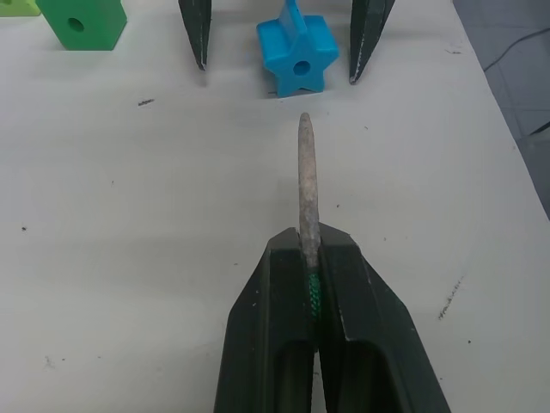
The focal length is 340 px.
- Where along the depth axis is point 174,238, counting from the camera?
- 12.4 cm
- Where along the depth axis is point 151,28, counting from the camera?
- 20.1 cm
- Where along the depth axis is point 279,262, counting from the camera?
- 7.4 cm
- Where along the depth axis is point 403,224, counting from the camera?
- 12.3 cm
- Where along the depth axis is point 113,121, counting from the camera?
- 15.9 cm
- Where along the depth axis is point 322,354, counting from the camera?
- 7.0 cm
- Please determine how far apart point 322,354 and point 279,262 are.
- 2.1 cm
